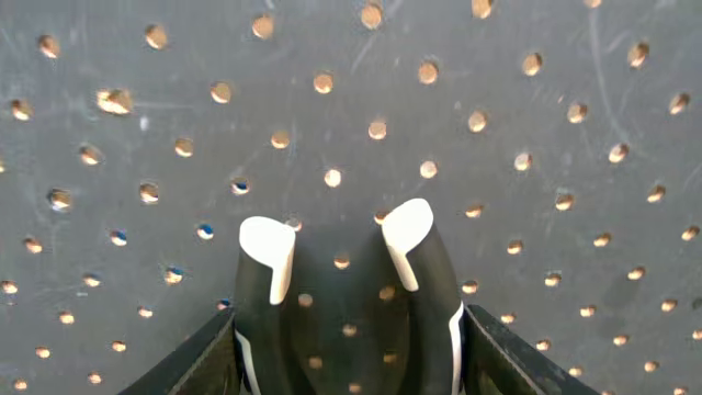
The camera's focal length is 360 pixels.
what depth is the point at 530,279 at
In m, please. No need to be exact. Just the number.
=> 0.12
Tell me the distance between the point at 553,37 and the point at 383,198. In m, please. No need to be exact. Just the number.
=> 0.06
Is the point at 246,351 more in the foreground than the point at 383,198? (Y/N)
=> Y
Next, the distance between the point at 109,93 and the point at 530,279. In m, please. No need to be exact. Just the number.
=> 0.14
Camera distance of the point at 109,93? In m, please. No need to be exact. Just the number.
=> 0.10
